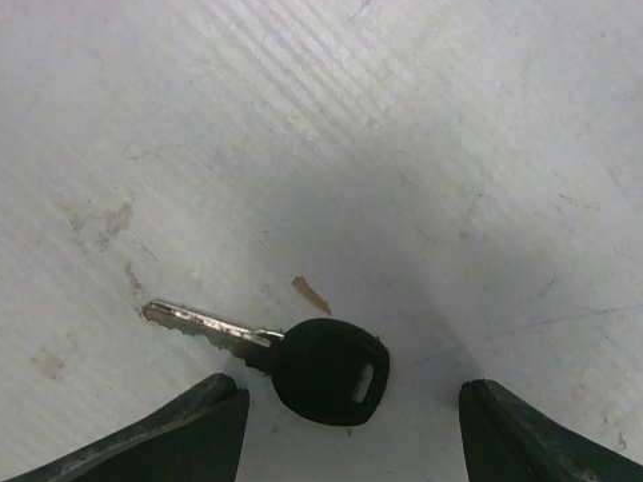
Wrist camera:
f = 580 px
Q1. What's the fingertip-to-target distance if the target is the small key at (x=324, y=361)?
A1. 0.9 centimetres

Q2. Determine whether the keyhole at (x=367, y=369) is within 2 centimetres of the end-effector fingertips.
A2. Yes

